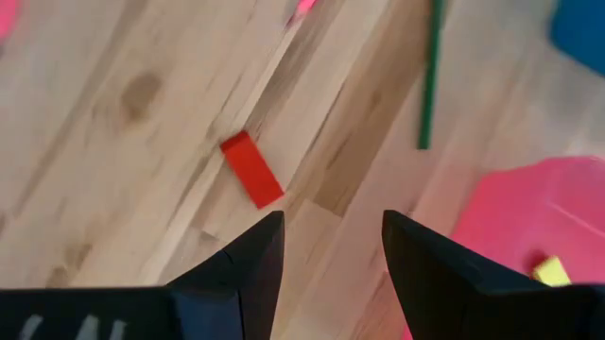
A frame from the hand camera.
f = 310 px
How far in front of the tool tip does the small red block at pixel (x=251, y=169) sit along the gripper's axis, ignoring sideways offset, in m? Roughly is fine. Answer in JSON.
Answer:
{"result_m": 0.09}
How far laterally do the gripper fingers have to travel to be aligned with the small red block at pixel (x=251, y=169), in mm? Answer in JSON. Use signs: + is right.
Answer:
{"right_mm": -47}
